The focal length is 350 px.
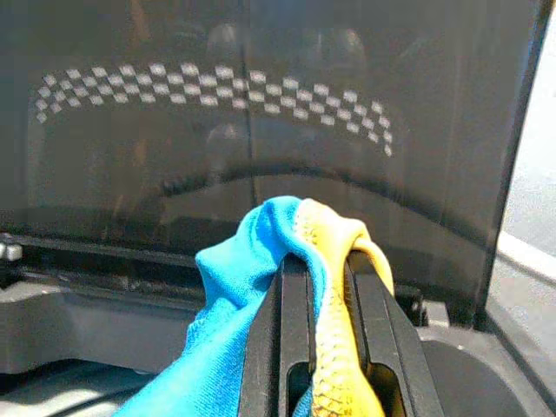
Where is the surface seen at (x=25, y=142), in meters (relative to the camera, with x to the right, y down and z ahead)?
(-0.205, -0.048, 0.279)

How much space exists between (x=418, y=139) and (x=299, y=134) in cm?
8.5

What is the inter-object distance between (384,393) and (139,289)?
0.814 ft

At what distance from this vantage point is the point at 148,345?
11.16 inches

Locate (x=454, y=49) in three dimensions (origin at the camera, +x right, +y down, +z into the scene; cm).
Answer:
(11.6, -10.2, 23.4)

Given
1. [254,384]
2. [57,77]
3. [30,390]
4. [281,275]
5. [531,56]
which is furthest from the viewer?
[30,390]

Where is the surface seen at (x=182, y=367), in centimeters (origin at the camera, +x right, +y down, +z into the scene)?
(-2.5, 4.2, 8.8)

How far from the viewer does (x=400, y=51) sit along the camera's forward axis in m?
0.238

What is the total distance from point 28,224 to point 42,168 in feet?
0.170

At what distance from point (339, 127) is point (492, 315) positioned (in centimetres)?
16.8

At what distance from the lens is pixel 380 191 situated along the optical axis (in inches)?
10.37

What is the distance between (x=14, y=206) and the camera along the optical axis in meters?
0.293

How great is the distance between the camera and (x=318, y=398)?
0.211 feet

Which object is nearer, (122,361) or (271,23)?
(271,23)

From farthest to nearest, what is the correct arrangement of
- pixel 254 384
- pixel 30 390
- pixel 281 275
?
pixel 30 390 → pixel 281 275 → pixel 254 384

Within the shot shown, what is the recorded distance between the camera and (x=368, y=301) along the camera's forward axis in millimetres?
78

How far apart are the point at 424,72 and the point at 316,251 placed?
20.1 centimetres

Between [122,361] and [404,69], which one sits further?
[122,361]

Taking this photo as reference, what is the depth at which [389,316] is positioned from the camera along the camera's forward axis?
0.248 ft

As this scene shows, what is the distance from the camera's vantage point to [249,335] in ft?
0.242

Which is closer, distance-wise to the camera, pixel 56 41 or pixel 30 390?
pixel 56 41

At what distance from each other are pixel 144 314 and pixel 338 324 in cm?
23.9

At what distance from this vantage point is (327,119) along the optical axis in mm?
256
